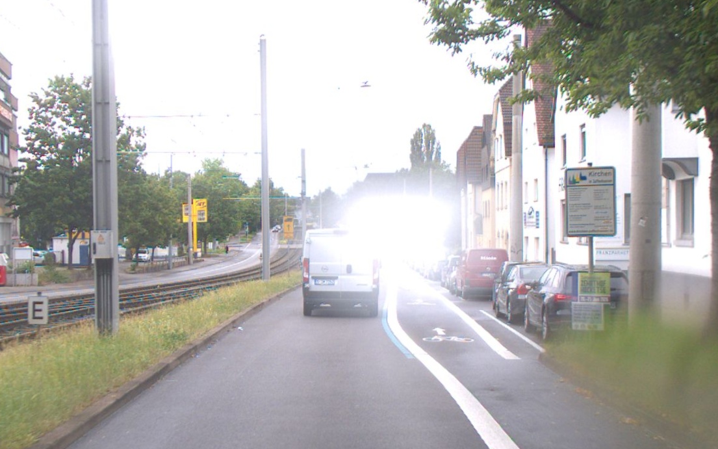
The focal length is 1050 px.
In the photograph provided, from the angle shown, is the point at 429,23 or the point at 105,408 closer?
the point at 105,408

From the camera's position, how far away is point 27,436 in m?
7.70

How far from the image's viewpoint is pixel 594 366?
13.2 meters

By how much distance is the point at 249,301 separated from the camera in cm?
3080

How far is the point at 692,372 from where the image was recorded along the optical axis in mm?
12154

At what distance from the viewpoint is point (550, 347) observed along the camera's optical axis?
16.4 metres

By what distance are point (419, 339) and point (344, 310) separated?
7.17 metres

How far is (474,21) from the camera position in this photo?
1386 cm

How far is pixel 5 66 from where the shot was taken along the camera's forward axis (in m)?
79.1

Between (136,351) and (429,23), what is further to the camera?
(136,351)

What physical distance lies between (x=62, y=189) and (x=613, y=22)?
72261 mm

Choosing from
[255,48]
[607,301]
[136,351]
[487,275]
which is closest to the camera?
[136,351]

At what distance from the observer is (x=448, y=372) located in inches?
572

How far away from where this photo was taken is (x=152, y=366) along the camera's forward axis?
532 inches

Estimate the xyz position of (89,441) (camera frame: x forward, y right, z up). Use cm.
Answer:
(833, -216, -166)

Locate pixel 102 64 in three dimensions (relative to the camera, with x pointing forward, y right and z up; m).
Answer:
(16.58, -4.06, 2.43)

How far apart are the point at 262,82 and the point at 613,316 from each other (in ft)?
94.7

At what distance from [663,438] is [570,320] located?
10131 millimetres

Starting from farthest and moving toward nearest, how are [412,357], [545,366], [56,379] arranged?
1. [412,357]
2. [545,366]
3. [56,379]

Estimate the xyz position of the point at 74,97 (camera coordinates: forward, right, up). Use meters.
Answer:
(78.97, -21.51, 9.11)

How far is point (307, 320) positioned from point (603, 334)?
39.0 feet

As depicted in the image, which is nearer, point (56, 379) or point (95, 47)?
point (56, 379)

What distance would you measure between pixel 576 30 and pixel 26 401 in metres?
6.64
